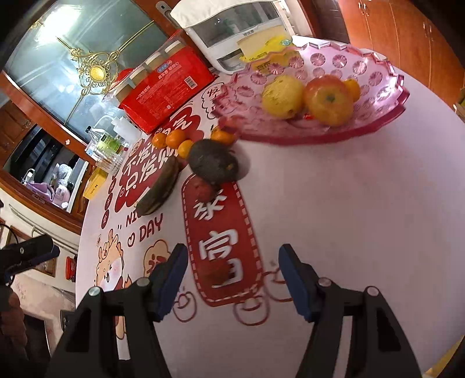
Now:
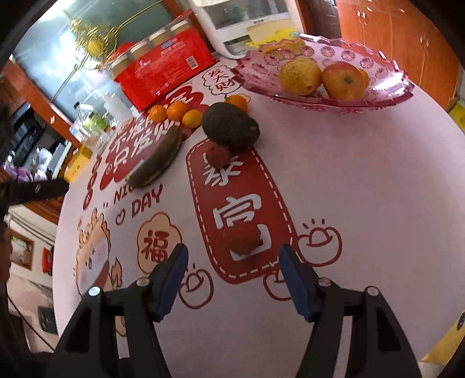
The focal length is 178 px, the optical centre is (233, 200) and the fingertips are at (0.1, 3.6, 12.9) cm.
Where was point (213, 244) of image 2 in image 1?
[198, 272]
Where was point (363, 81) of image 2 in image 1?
[350, 96]
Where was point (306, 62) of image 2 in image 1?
[286, 81]
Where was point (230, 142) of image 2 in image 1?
[213, 179]
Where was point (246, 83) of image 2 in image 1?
[227, 114]
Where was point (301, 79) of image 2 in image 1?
[280, 103]
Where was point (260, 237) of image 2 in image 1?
[232, 271]
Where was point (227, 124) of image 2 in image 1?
[207, 164]
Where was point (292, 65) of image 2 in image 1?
[270, 89]
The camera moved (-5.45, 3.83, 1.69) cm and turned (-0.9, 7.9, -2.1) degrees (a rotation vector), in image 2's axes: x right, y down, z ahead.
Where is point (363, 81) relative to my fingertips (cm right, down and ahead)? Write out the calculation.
In image 1: (350, 96)
Lens distortion: too large to triangulate
Depth ≈ 14.8 cm
Right of the camera ≈ 17.3 cm
Down from the camera ≈ -15.8 cm
Offset = (right, down, depth) − fingertips = (17.3, -15.8, 14.8) − (0.1, 3.6, 12.9) = (17.2, -19.4, 1.9) cm
If I closed now, would that point be between the fingertips? no
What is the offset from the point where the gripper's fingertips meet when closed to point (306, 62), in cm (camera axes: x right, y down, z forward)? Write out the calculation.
In image 1: (286, 81)
Lens distortion: too large to triangulate
Depth ≈ 17.7 cm
Right of the camera ≈ 10.3 cm
Down from the camera ≈ -19.4 cm
Offset = (right, down, depth) − fingertips = (10.3, -19.4, 17.7) − (0.1, 3.6, 12.9) = (10.2, -23.0, 4.8) cm
If I closed now, would that point be between the fingertips? no
